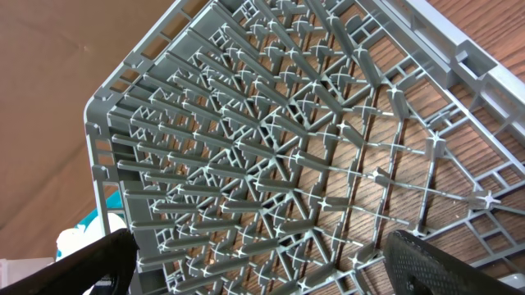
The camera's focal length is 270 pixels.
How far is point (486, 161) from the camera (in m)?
0.248
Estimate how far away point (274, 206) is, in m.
0.344
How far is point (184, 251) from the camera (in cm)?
40.7
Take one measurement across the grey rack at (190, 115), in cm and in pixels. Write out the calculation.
Actual size ≈ 56.4 cm
Opposite edges: (88, 147), (505, 147)
Apparent size = 505 − 88 = 417 px
